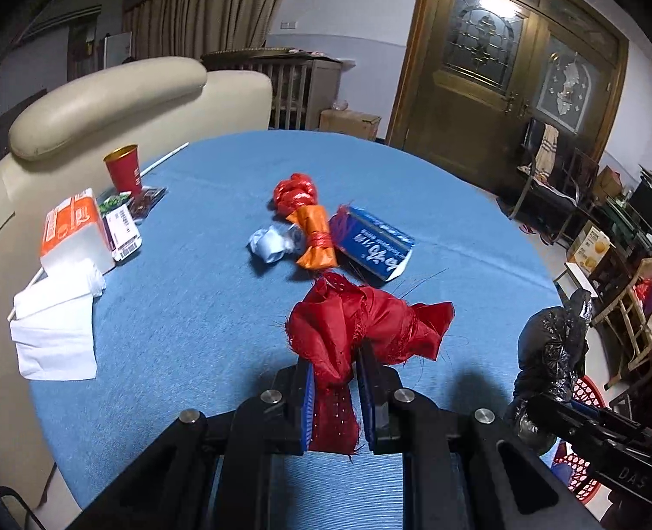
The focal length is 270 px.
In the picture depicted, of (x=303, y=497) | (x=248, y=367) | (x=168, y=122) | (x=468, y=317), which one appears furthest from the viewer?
(x=168, y=122)

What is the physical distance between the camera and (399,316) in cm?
12.5

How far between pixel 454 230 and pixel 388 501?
1.234ft

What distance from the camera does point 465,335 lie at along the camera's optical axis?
9.47 inches

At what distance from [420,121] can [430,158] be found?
391 millimetres

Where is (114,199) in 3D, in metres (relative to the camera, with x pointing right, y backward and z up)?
(-0.352, -0.326, 0.114)

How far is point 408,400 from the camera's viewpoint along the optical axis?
0.072 metres

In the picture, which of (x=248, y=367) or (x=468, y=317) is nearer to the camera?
(x=248, y=367)

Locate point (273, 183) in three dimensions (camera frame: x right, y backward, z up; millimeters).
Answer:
(-87, -417, 134)

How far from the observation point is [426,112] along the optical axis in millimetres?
2060

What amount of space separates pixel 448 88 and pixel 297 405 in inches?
104.24

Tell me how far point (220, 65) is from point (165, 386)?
2.443 m

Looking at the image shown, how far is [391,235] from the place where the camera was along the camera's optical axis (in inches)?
10.50

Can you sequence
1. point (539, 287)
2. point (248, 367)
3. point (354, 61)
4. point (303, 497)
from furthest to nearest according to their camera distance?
point (354, 61) → point (539, 287) → point (248, 367) → point (303, 497)

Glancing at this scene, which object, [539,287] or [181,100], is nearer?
[539,287]

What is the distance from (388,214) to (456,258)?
122 millimetres

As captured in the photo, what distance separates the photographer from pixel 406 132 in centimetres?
225.7

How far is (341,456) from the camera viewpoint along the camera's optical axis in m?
0.151

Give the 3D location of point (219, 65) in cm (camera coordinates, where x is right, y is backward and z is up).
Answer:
(-90.2, -164.0, 170.3)

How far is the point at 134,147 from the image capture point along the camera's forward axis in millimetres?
339

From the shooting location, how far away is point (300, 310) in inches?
4.71

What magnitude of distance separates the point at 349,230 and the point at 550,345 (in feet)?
0.703

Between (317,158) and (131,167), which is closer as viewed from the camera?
(131,167)
